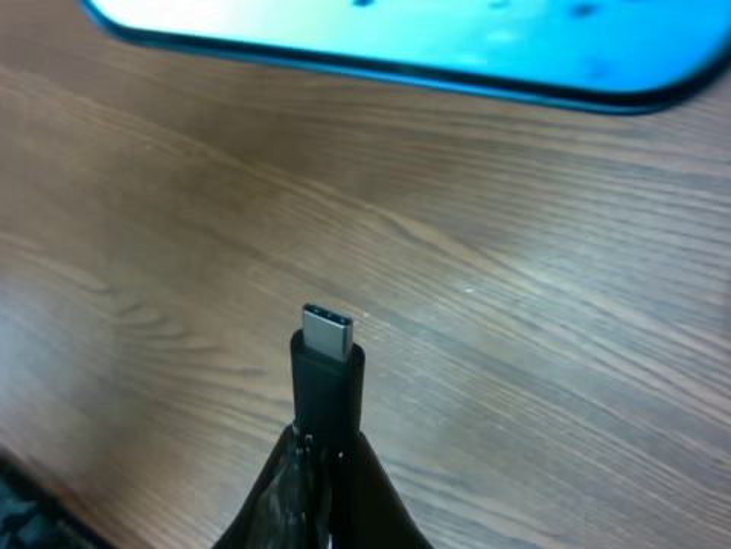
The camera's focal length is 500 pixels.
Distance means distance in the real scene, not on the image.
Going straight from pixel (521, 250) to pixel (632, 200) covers 8.3 cm.
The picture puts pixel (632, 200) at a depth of 35.9 cm.
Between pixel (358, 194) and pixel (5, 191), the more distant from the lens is pixel (5, 191).
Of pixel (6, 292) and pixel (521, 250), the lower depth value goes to pixel (521, 250).
